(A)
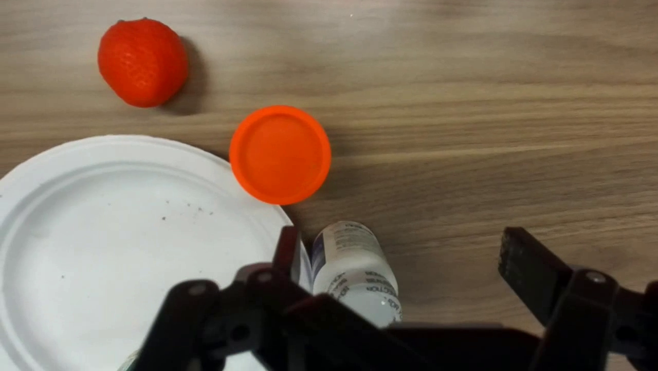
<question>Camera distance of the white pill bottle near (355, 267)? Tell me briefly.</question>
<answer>Roughly 190 mm.</answer>
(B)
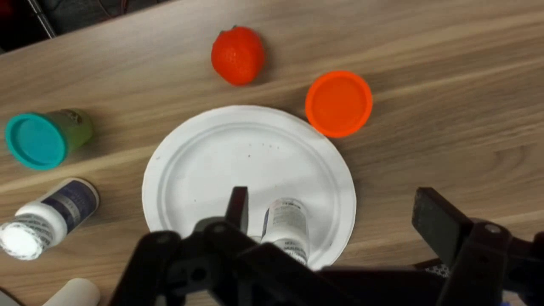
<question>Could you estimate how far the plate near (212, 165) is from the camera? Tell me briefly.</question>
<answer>Estimated at 324 mm.</answer>
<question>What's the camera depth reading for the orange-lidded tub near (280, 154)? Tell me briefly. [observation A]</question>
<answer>The orange-lidded tub near (280, 154) sits about 192 mm away.</answer>
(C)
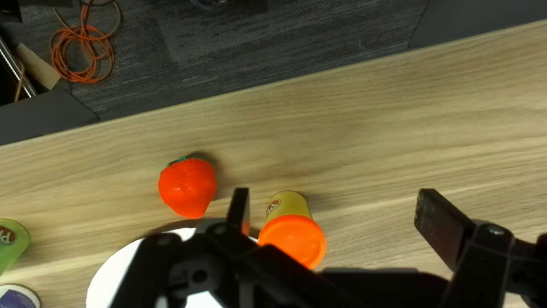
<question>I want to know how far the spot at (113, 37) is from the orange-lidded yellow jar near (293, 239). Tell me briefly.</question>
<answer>roughly 1328 mm</answer>
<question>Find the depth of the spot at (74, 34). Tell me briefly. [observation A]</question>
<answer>Maybe 222 mm.</answer>
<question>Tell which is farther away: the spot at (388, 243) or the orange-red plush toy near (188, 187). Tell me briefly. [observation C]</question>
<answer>The spot at (388, 243) lies farther out.</answer>
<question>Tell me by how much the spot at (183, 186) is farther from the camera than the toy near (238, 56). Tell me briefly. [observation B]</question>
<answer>Around 91 mm deeper.</answer>
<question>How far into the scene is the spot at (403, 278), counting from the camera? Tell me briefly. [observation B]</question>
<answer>The depth is 92 mm.</answer>
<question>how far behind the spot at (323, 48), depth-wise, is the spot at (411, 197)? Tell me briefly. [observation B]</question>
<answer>It's 48 mm deeper.</answer>
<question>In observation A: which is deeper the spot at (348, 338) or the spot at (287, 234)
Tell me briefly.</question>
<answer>That would be the spot at (287, 234).</answer>
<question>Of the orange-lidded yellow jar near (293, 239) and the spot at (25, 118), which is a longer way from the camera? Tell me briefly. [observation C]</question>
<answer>It's the spot at (25, 118).</answer>
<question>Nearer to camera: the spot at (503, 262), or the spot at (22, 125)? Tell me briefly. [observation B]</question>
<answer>Looks like the spot at (503, 262).</answer>
